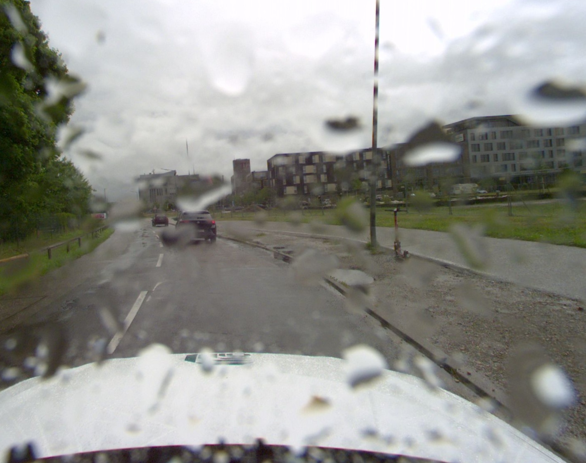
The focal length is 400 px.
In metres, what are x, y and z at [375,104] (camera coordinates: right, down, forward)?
(2.08, -3.39, 11.23)

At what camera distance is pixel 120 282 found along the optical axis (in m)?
8.07

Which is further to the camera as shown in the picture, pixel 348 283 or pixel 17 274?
pixel 17 274

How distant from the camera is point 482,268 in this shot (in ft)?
27.5

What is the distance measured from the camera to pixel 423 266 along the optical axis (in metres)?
9.21

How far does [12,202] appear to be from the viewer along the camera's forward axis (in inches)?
989

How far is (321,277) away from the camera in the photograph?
8838 millimetres

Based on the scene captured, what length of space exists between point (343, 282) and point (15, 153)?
36.7 ft

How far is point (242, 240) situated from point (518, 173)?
39.8ft

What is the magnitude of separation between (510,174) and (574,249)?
10884 mm

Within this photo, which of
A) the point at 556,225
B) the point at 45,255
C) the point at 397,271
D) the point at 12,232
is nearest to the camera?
the point at 397,271

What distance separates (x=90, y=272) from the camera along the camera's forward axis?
991 cm

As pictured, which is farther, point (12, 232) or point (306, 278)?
point (12, 232)

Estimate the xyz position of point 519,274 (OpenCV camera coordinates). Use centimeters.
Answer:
(364, 66, 772)

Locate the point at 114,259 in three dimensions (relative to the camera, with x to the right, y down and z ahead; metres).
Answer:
(-5.92, 0.93, 12.37)

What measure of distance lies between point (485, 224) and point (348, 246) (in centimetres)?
493

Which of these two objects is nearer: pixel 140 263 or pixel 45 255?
pixel 140 263

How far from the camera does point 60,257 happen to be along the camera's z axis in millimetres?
12378

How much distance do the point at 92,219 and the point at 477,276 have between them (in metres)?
59.1

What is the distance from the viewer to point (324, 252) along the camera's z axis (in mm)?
12746

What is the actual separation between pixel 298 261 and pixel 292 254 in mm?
1502

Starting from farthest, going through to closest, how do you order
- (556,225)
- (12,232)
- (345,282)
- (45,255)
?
(12,232) → (45,255) → (556,225) → (345,282)

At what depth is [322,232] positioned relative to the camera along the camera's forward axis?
61.2ft
